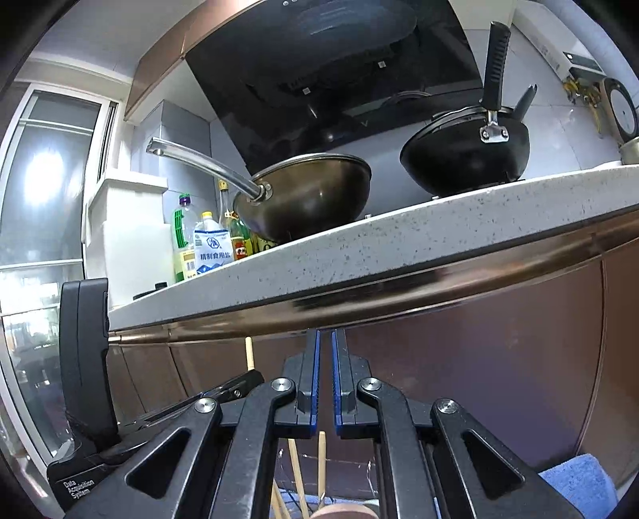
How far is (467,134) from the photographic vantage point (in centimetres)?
31.4

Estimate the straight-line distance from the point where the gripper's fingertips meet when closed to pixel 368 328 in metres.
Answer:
0.083

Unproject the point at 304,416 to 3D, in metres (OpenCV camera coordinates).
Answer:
(-0.007, 0.046, 0.069)

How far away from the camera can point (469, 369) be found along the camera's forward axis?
0.578 feet

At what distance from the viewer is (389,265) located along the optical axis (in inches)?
7.31

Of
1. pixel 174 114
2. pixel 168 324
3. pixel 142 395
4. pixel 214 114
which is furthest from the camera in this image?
pixel 214 114

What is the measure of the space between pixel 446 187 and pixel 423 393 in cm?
39.6

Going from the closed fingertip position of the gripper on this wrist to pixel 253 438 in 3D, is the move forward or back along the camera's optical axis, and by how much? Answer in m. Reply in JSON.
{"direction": "back", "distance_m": 0.076}

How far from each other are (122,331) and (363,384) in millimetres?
548

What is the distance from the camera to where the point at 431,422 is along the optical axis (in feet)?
0.203

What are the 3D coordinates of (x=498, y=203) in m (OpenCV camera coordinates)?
(0.133, -0.053, 0.150)

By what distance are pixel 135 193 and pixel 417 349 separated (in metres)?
0.729

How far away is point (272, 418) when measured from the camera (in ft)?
0.211

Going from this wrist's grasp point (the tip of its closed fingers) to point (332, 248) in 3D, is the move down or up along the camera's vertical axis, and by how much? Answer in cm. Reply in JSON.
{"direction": "up", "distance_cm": 5.6}

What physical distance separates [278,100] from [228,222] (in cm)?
41.2

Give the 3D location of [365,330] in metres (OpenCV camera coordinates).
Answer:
(0.034, 0.050, 0.205)

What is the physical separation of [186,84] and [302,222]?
849 mm

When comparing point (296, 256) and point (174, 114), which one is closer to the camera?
point (296, 256)

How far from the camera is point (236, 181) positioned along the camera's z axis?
1.210 feet

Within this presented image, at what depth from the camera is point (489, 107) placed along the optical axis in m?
0.250

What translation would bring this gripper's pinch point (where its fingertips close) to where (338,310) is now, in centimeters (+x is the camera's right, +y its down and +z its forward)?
(1.0, -0.4, 8.1)

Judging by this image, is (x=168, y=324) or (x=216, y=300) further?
(x=168, y=324)

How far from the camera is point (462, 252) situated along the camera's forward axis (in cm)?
16.8

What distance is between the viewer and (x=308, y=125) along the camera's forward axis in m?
0.687

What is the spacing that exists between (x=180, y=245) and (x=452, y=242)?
603mm

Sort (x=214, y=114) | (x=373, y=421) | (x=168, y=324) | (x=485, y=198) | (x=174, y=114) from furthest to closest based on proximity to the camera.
(x=214, y=114), (x=174, y=114), (x=168, y=324), (x=485, y=198), (x=373, y=421)

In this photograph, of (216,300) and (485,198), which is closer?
(485,198)
